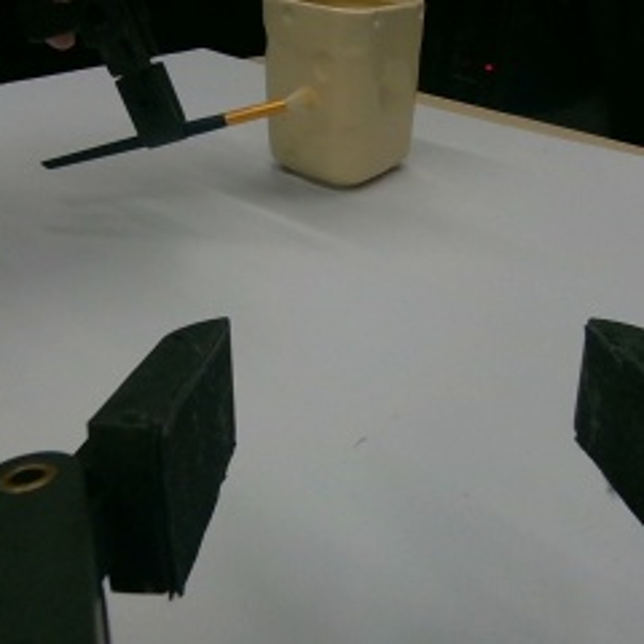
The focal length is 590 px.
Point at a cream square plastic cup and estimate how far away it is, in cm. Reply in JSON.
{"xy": [342, 46], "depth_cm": 33.0}
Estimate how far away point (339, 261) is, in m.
0.317
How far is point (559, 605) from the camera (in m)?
0.166
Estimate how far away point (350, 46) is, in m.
0.330
